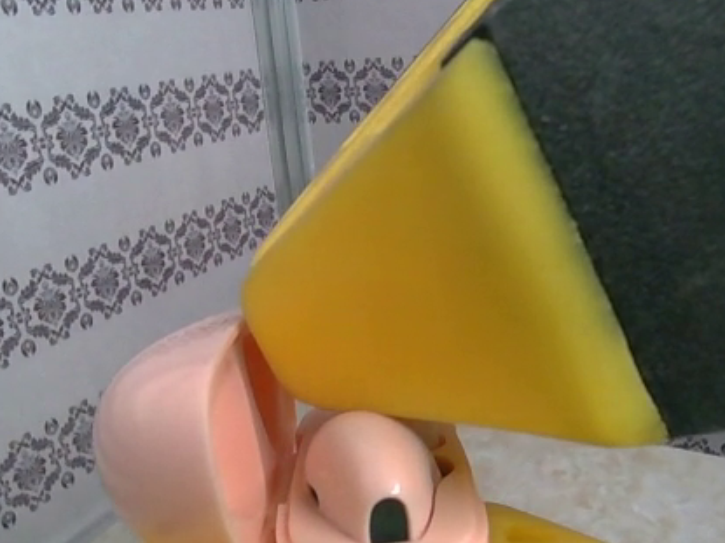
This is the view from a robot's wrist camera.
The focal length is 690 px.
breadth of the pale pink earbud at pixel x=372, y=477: 0.5 in
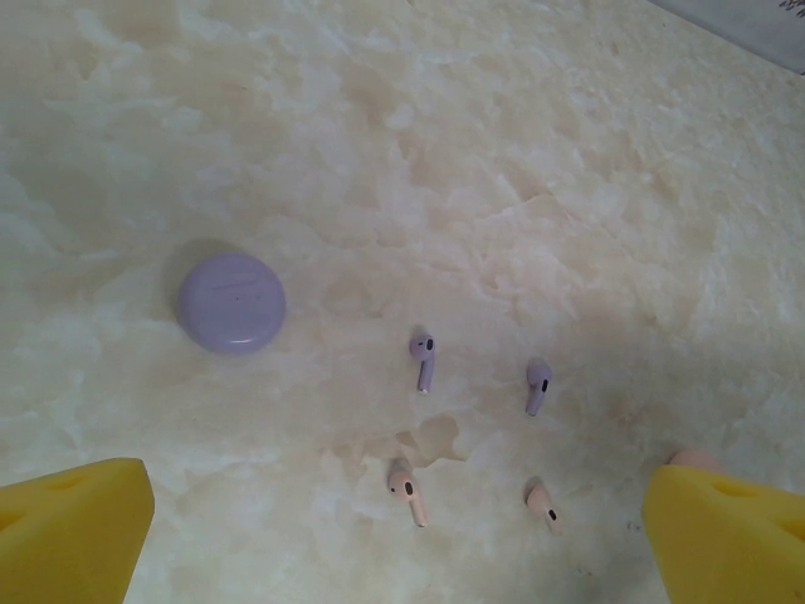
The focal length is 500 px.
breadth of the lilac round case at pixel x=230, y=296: 1.9 in
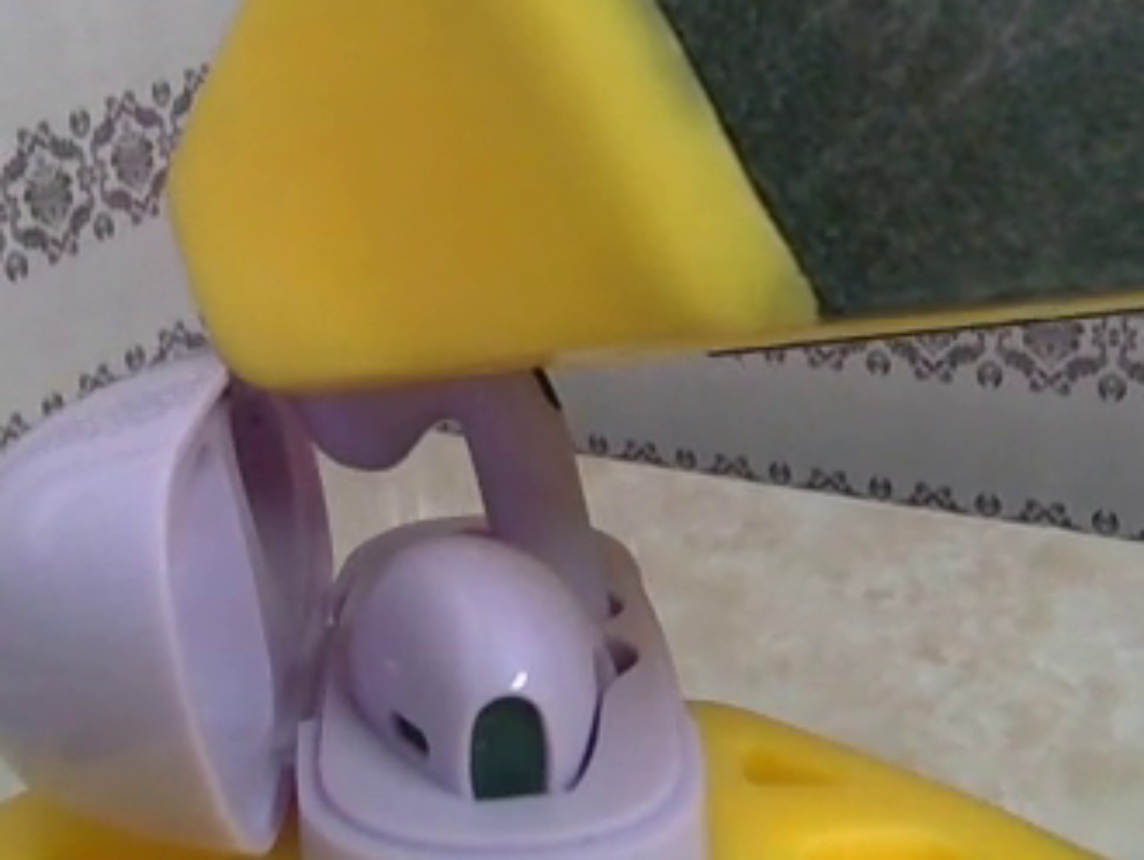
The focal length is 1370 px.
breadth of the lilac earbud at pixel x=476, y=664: 0.6 in
